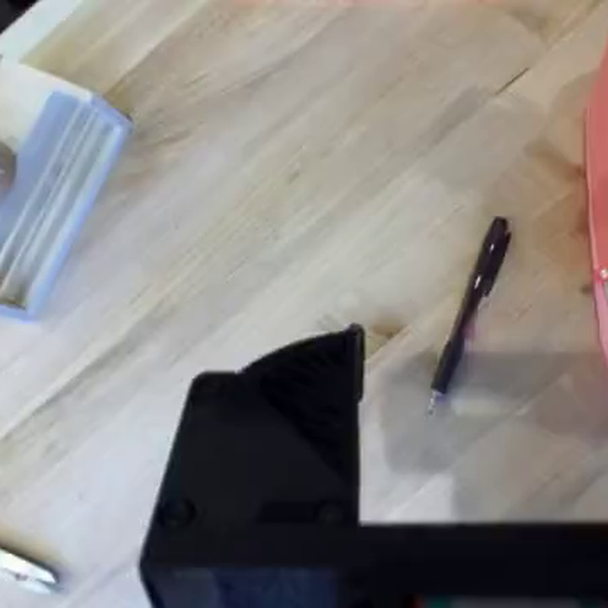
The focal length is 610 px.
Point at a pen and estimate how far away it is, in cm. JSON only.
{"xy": [468, 313], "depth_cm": 42.1}
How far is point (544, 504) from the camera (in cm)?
39.7
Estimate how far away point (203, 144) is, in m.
0.495
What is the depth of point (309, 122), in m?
0.480
